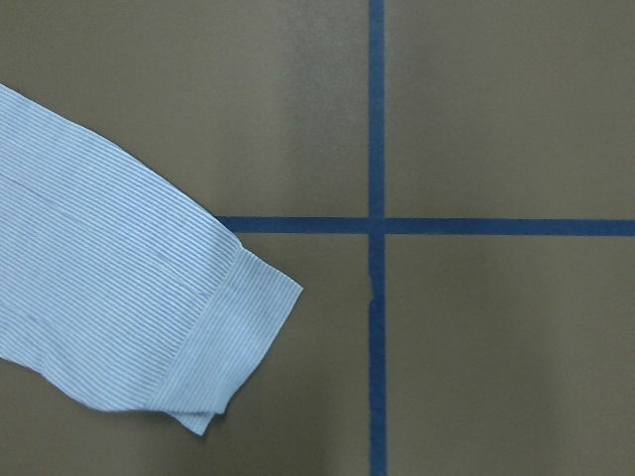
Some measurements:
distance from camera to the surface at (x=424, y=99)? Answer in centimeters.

Approx. 28.8 centimeters

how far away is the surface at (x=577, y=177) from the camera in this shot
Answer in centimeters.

Approx. 27.7 centimeters

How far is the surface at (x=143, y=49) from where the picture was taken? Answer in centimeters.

Approx. 30.0 centimeters

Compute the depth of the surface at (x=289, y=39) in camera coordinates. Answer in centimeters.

Approx. 29.8 centimeters

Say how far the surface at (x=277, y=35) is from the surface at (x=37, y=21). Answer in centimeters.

Approx. 16.3 centimeters

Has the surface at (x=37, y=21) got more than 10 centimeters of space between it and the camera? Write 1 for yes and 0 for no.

1

